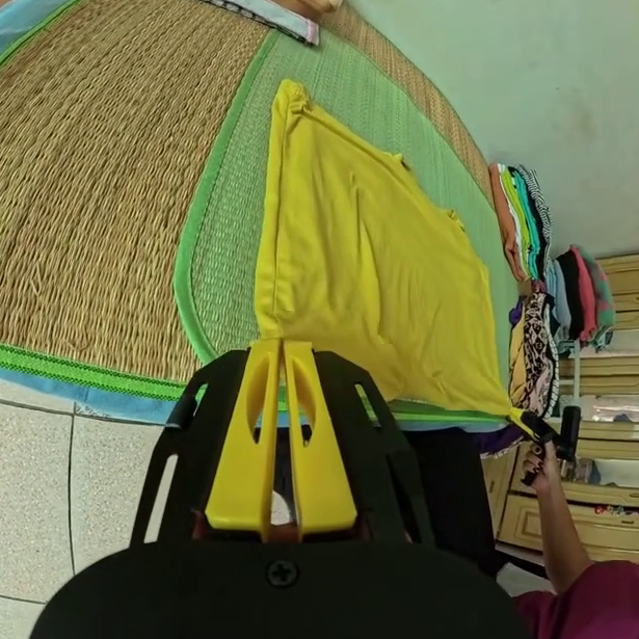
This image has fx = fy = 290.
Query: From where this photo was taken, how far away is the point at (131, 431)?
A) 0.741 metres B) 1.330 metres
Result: A
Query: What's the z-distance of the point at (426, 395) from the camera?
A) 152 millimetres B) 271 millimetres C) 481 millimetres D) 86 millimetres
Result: C
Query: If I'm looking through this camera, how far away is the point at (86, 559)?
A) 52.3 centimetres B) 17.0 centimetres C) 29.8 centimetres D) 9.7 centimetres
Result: A
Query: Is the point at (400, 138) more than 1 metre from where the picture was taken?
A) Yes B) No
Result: B
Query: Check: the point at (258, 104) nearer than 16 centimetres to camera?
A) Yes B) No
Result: B
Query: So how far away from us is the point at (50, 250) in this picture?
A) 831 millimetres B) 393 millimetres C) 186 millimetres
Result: C
